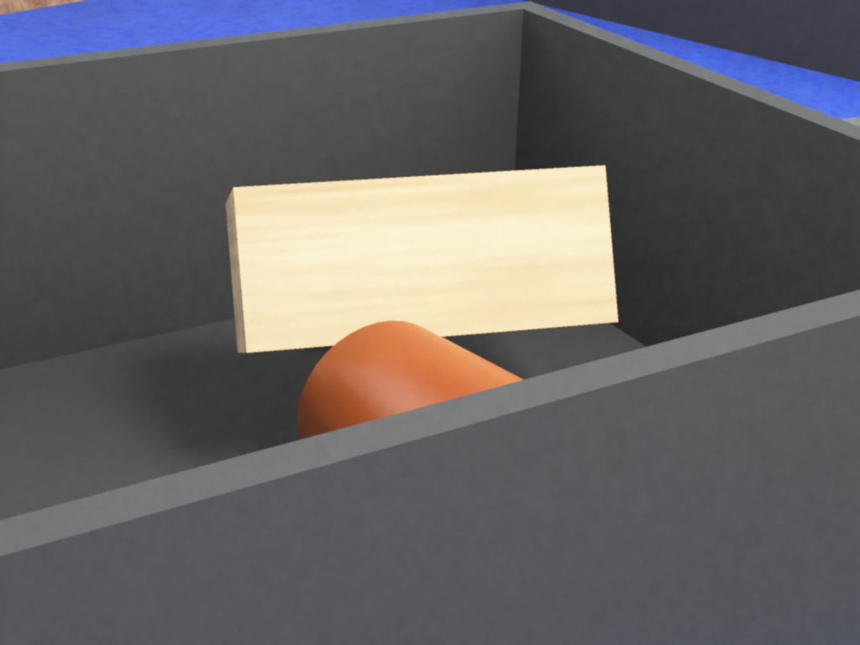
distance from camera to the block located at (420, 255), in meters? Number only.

0.441

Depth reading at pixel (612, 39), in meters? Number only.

0.551

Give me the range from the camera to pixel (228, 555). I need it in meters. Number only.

0.258

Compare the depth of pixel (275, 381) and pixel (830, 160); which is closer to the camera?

pixel (830, 160)

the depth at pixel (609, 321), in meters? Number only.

0.453

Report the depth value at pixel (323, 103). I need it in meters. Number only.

0.562

